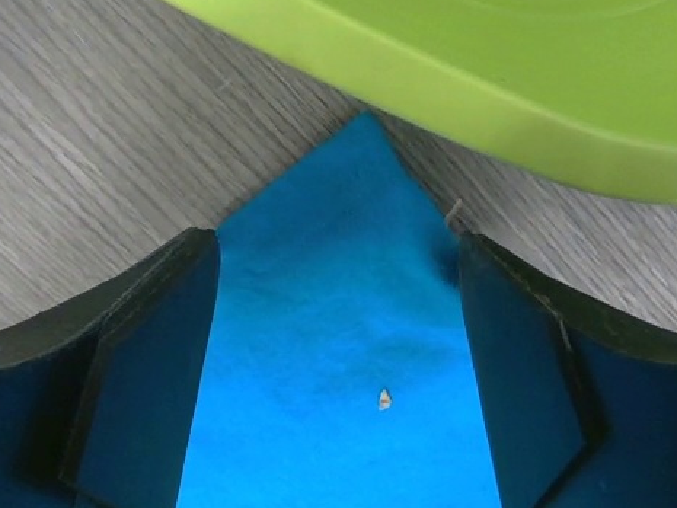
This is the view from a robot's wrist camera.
<question>Is the blue cloth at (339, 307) less than 4 cm from where the fingers end? (Y/N)</question>
<answer>Y</answer>
